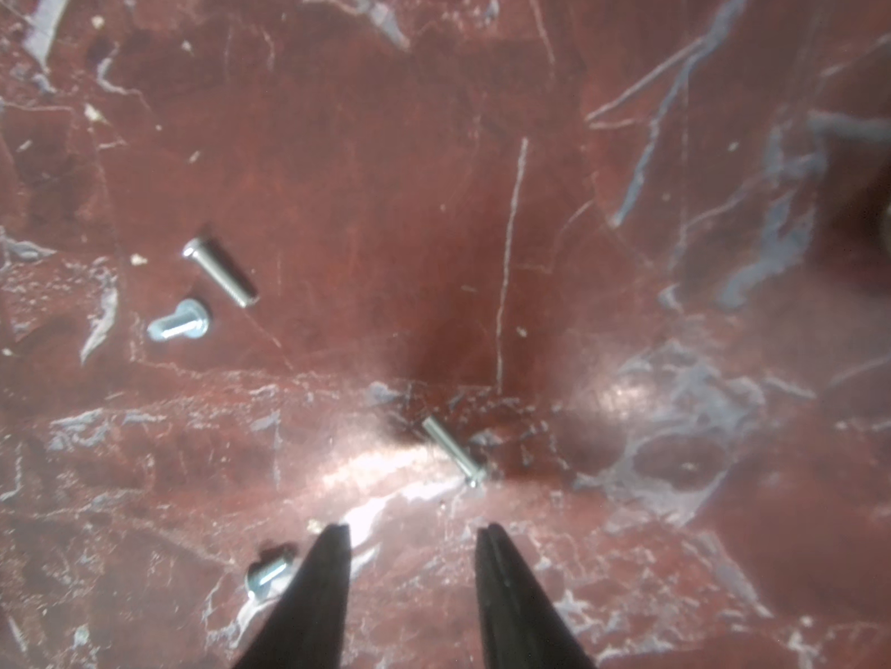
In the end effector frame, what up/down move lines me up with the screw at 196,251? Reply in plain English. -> Approximately 5.7 centimeters up.
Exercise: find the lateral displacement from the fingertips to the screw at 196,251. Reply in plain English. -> About 6.3 centimeters to the left, I think.
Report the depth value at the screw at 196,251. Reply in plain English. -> I'd estimate 10.9 centimeters.
